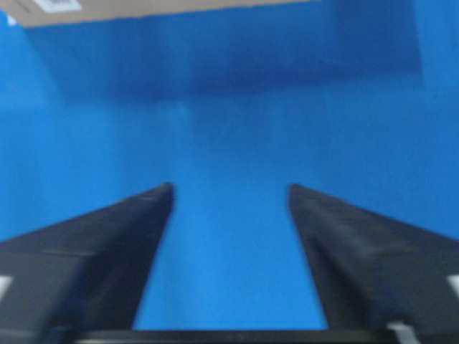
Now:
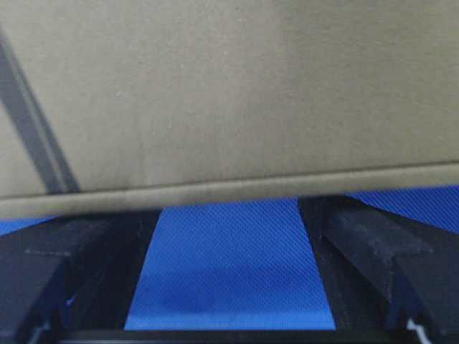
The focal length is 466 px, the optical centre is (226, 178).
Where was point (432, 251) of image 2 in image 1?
on the gripper
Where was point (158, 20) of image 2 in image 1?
out of view
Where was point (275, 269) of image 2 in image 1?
[280, 64]
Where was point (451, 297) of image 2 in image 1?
on the gripper
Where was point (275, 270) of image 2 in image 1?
[280, 64]
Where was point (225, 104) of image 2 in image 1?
out of view
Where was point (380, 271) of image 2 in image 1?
on the gripper
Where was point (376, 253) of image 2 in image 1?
on the gripper
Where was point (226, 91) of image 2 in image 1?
out of view
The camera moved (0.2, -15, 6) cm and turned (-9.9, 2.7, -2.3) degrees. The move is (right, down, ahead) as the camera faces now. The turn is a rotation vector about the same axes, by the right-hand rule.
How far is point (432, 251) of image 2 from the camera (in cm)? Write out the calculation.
Match in image 1: it moves with the camera, so can't triangulate
Estimated depth ≈ 8.7 cm
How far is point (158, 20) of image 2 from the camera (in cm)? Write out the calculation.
Match in image 1: out of view, so can't triangulate
Estimated depth ≈ 11.0 cm
